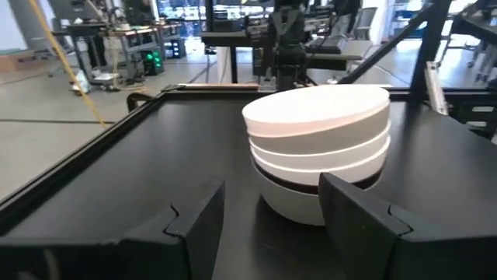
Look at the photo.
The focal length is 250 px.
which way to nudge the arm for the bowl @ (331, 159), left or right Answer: Pretty sure it's right.
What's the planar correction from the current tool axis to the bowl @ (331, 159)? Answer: It's 63 mm right and 36 mm down in the gripper's frame.
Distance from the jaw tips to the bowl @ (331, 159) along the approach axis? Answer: 111 mm along the approach axis.
